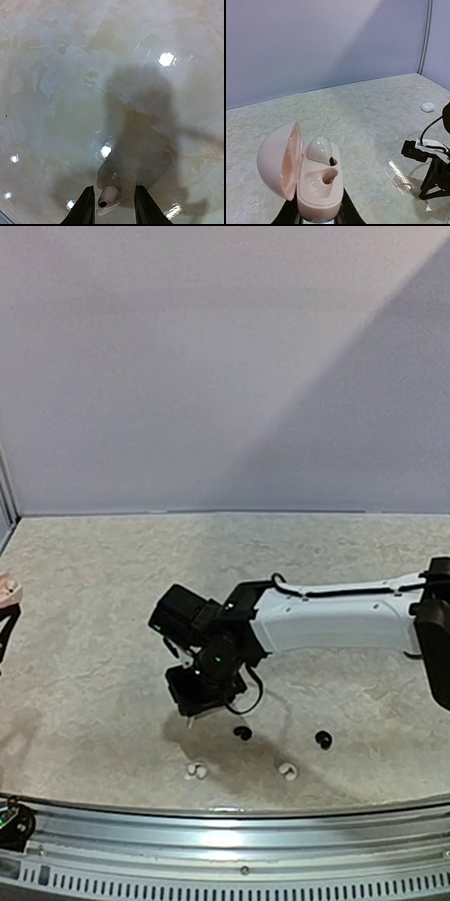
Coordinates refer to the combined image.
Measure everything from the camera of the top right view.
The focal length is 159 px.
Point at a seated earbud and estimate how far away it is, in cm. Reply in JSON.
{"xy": [319, 150], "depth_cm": 8.0}
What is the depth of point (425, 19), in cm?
69.1
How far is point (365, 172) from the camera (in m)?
0.332
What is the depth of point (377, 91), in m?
0.648
